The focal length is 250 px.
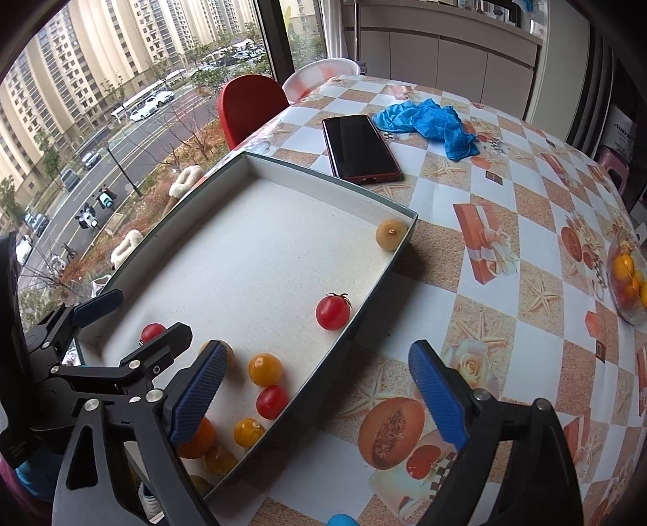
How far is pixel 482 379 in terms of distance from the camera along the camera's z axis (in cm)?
14.2

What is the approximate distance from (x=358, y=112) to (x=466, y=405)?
0.427 metres

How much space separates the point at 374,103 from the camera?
0.367 metres

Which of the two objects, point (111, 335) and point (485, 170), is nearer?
point (111, 335)

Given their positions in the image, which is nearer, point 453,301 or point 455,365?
point 455,365

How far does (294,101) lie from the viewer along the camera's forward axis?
101.0 centimetres

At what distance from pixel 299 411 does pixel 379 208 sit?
17.0 cm

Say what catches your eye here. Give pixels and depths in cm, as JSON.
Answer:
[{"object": "shallow white-lined tray", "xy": [251, 251], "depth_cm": 22.0}, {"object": "red-cased phone", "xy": [362, 148], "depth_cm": 27.4}, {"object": "tan longan", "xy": [390, 235], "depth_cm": 18.5}]

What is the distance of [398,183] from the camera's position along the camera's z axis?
0.248m

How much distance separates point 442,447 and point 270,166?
11.89 inches

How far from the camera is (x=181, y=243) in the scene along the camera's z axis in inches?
9.36

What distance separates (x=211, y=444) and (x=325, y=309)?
0.407ft

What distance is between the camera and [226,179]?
0.258m

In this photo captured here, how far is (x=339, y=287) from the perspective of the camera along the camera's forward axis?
19.3cm

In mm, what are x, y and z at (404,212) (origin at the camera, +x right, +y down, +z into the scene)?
(69, -51, 184)

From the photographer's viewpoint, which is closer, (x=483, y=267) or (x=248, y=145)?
(x=483, y=267)

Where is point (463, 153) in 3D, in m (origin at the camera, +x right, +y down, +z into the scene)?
(0.195, -0.165, 0.261)

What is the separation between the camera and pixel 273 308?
190 millimetres
